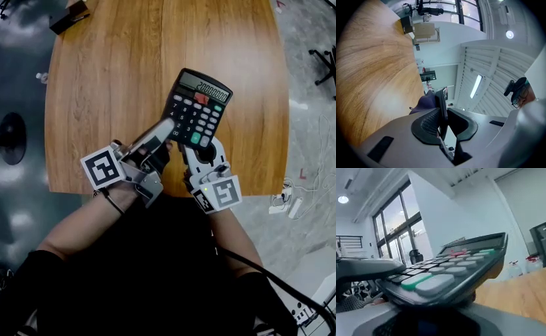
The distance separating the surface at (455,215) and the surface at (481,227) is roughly 0.78 m.
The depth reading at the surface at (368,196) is 4.35 m.
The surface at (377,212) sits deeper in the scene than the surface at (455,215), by 2.35 m.
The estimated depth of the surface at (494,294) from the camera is 0.56 m.
